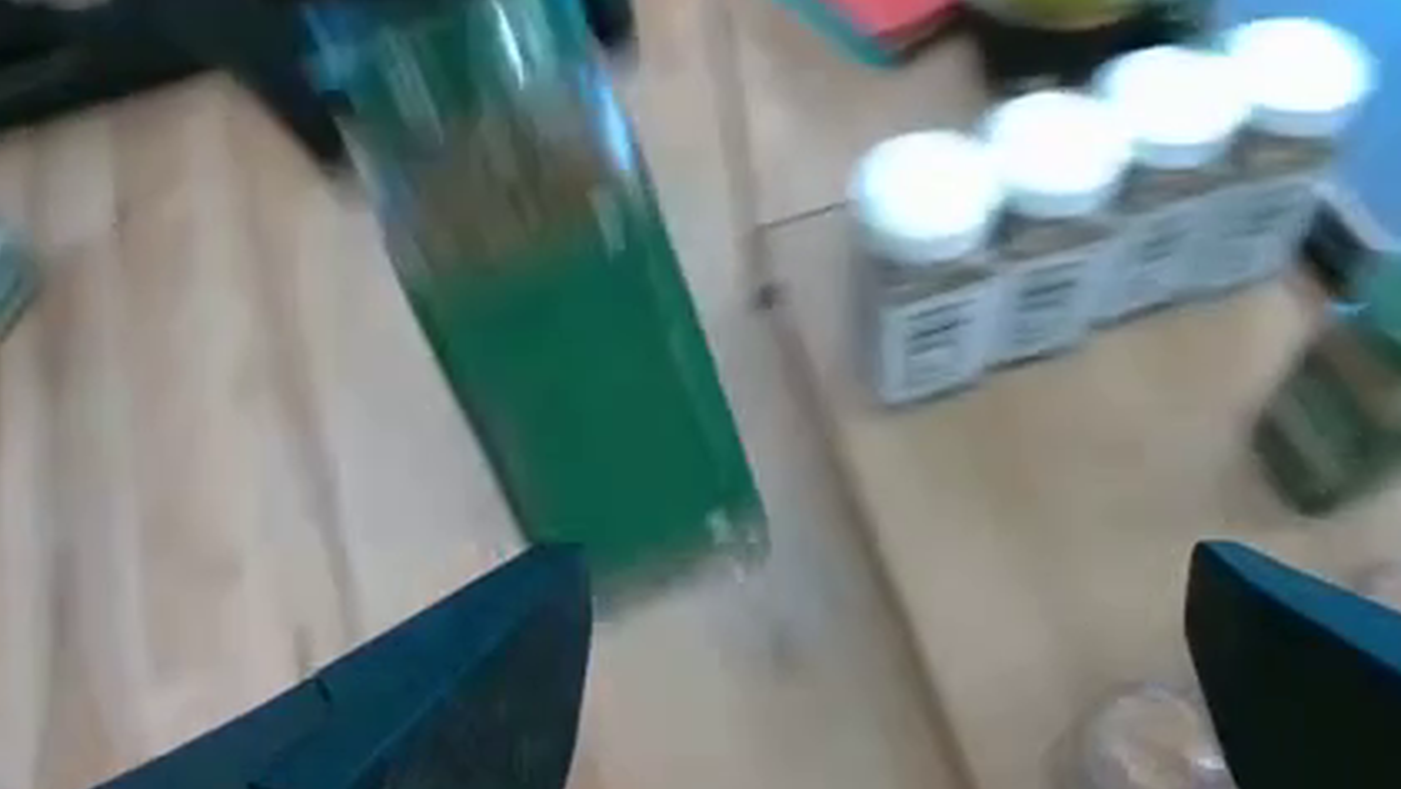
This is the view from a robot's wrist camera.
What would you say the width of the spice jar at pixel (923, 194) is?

Roughly 4 centimeters.

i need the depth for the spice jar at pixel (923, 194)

Roughly 34 centimeters.

